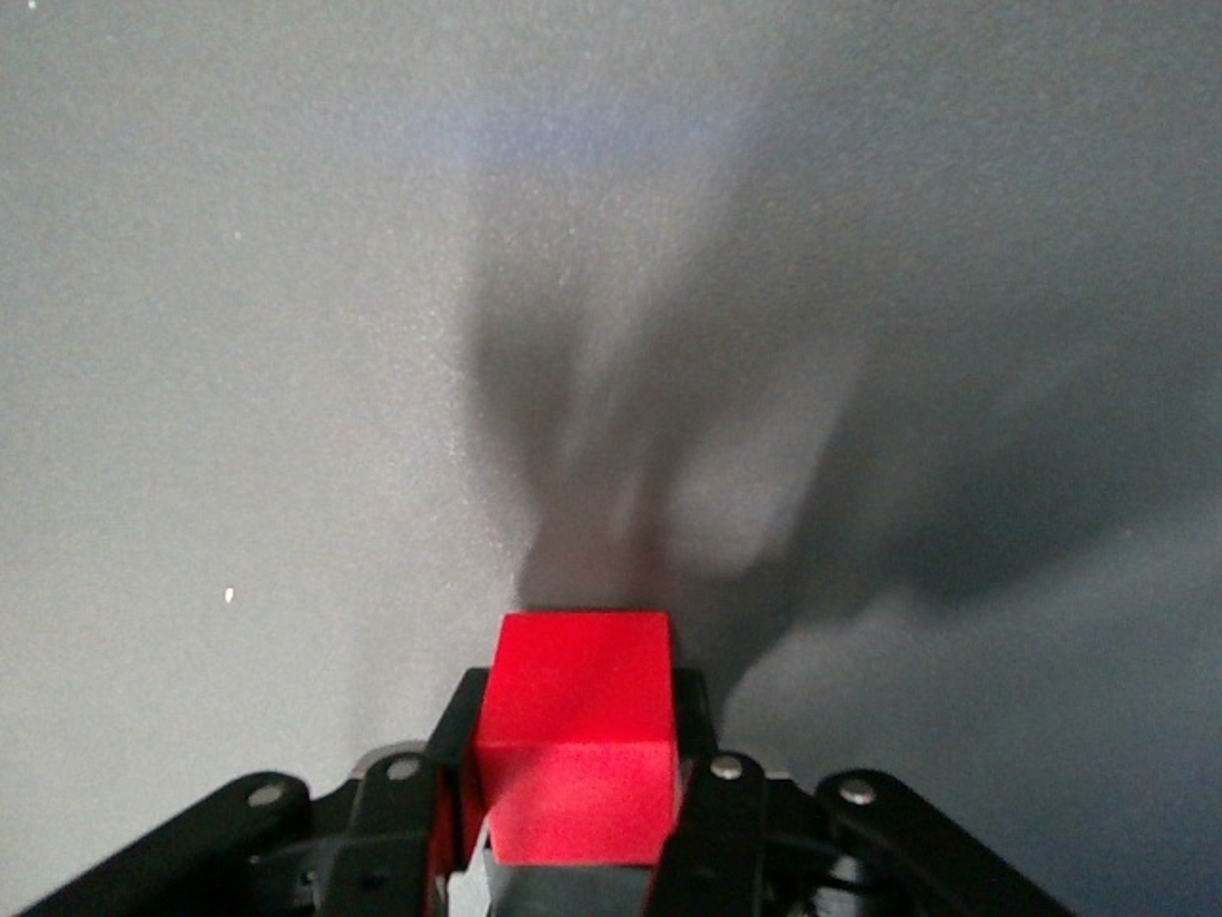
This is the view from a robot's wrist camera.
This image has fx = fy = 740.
Does a 6 cm opening suffice to grasp the red cube across its width?

Yes

What distance separates the red cube from the camera? Tell me briefly.

About 12.8 cm from the camera.

